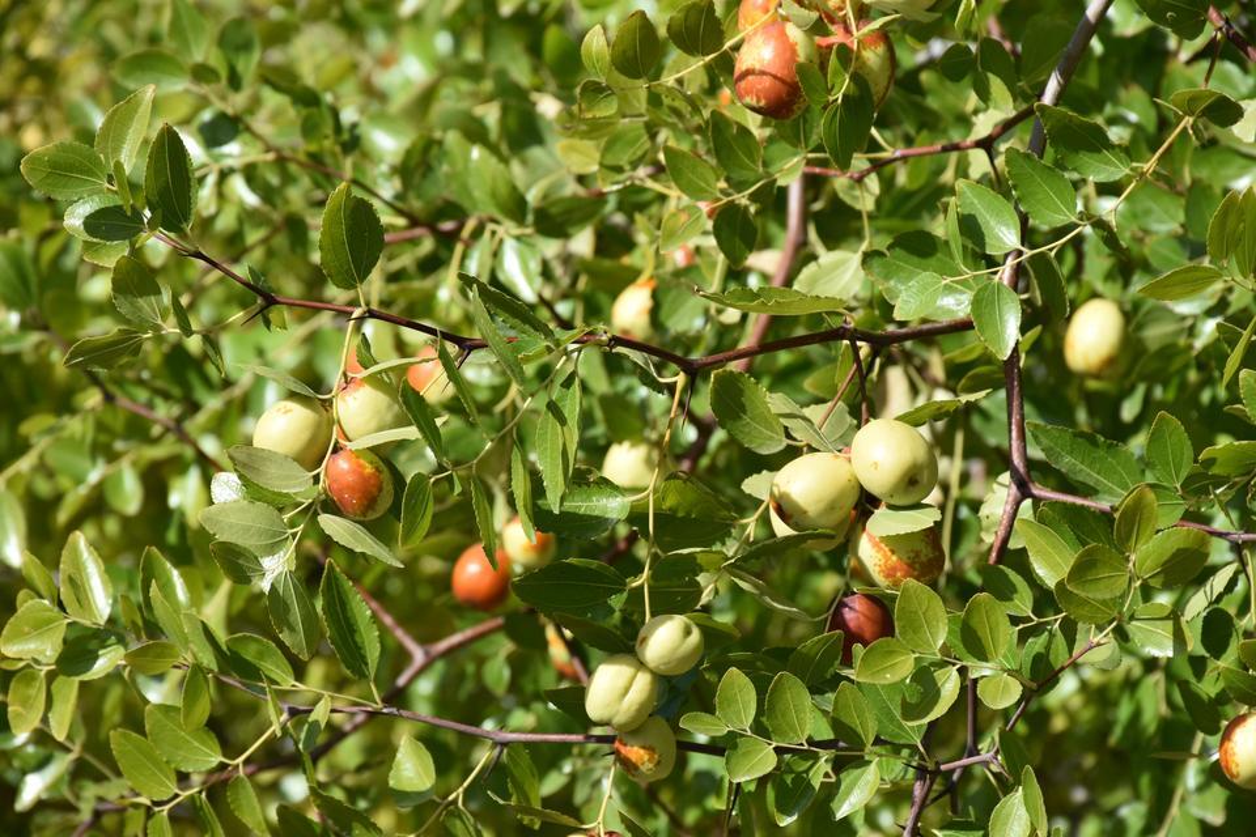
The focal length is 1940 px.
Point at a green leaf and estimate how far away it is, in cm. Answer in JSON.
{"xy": [348, 624], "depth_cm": 78.6}
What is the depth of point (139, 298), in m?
0.733
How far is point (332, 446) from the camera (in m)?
0.749
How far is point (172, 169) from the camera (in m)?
0.738
